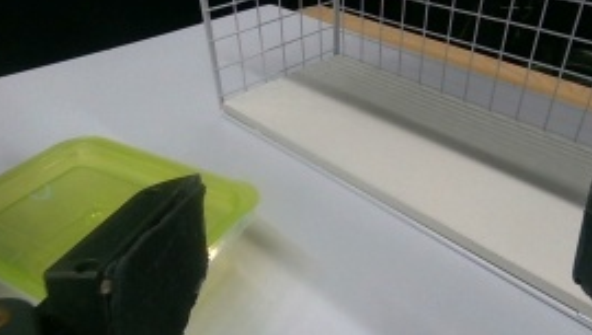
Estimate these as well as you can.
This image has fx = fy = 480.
How far off is the lid located at (77, 204) from the spot at (66, 143)? Answer in a sentence.
Answer:
As the crow flies, the spot at (66, 143) to the lid located at (77, 204) is 0.061 m.
Depth to the lid located at (77, 204), please. Answer in a sentence.
Answer:
Looking through the camera, the lid located at (77, 204) is about 0.350 m away.
Is the spot at (44, 117) less than 1 m out from the lens?
Answer:
Yep
Measure the spot at (314, 121) to the spot at (356, 139), straight line. Answer in a sentence.
Answer:
The distance of the spot at (314, 121) from the spot at (356, 139) is about 0.044 m.
Give me the depth of the spot at (314, 121). Answer in a sentence.
Answer:
The distance from the camera to the spot at (314, 121) is 0.410 m.
Work out how far the spot at (165, 55) is from the spot at (393, 36). Reply in plain English.
Answer:
Straight-line distance, the spot at (165, 55) to the spot at (393, 36): 0.274 m.
Which is nearer to us in this shot, the spot at (257, 226) or the spot at (66, 143)? Answer in a sentence.
Answer:
Depth-wise, of the spot at (257, 226) and the spot at (66, 143), the nearer is the spot at (257, 226).
